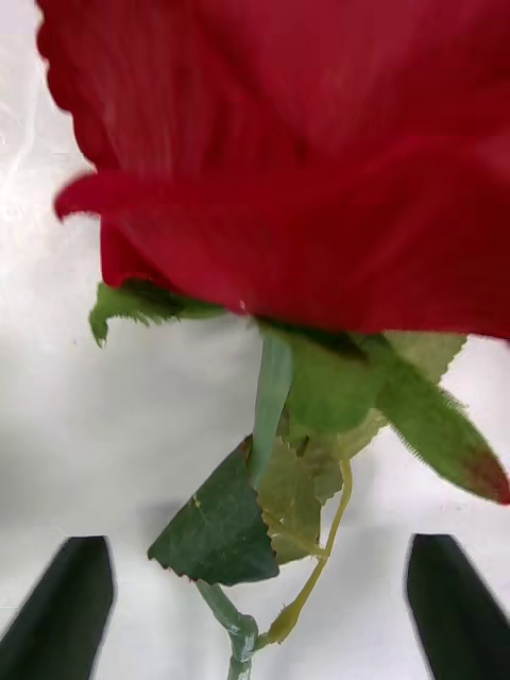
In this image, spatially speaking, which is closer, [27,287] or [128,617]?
[27,287]

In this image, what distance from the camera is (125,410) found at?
107 mm

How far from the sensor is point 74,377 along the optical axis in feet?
0.346

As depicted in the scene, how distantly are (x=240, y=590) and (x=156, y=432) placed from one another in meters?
0.055

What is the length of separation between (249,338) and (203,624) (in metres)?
0.090

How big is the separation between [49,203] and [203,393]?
5.7cm

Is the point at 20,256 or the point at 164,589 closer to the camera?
the point at 20,256

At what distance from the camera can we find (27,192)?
94mm

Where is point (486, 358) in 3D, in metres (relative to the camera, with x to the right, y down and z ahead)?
(0.058, 0.004, 0.102)

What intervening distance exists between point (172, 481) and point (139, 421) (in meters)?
0.019

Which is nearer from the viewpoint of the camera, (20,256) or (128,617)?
(20,256)

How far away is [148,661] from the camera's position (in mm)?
129

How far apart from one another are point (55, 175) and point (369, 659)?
0.161m

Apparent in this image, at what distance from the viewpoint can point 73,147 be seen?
0.300 ft

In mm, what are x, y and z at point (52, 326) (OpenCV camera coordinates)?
(-48, -4, 102)

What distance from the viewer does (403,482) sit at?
0.364 feet

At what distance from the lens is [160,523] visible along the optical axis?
116mm

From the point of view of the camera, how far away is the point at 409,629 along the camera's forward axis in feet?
0.406

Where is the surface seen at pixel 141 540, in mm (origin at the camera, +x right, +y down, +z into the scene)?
(-31, 56, 118)

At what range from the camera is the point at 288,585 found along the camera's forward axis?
0.121 m

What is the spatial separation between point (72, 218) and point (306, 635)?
0.441 ft
